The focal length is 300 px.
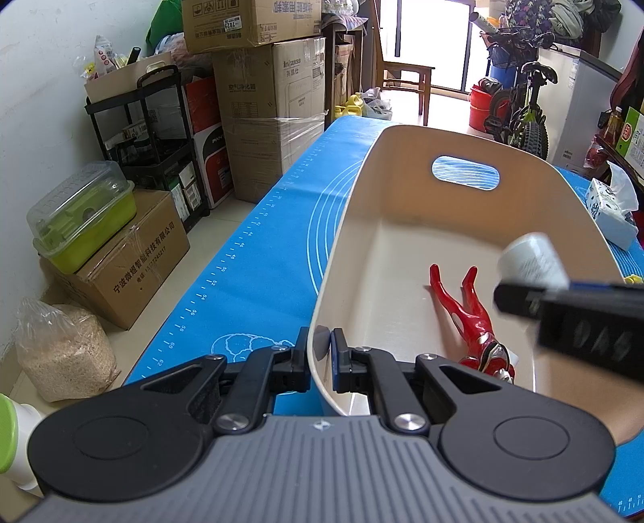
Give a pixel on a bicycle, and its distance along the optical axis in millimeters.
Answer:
(519,112), 817 millimeters

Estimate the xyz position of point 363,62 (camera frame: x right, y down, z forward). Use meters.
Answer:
(0.254, -1.286, 1.611)

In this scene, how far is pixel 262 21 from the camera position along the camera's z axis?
597 millimetres

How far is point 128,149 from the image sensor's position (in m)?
0.81

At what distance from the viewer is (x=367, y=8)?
1.28m

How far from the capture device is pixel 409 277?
0.28 meters

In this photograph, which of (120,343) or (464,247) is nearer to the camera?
(464,247)

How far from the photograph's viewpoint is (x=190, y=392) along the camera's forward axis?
0.07 m

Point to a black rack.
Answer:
(153, 132)

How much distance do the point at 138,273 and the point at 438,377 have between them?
87.0cm

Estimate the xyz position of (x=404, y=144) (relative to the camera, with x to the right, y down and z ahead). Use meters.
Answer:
(0.083, -0.122, 0.285)

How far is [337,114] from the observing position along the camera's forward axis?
132.8 cm

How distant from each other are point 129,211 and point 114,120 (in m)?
0.44

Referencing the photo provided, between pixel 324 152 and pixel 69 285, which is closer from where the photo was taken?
pixel 324 152

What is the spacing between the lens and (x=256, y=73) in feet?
2.48

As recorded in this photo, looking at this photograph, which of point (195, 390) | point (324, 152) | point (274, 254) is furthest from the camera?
point (324, 152)

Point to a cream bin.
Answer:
(346, 225)

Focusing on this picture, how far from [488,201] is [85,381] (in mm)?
906

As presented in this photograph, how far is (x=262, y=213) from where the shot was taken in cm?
36.1

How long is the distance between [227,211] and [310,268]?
0.92 meters
